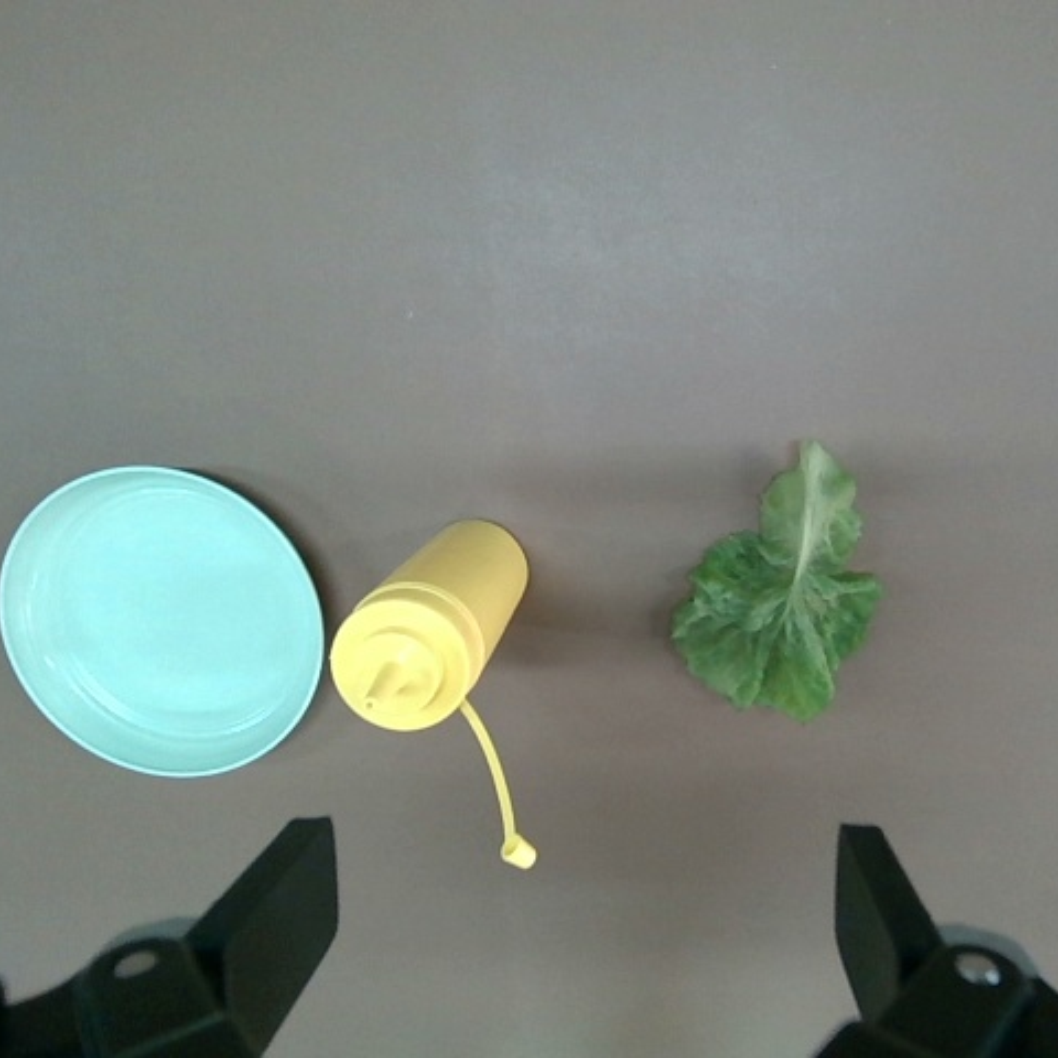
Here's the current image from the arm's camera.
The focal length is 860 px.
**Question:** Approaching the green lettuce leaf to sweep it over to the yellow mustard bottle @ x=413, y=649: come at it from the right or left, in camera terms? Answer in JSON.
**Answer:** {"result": "right"}

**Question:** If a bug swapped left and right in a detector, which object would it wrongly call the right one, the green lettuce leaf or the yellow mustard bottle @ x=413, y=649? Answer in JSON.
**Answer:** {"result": "the yellow mustard bottle"}

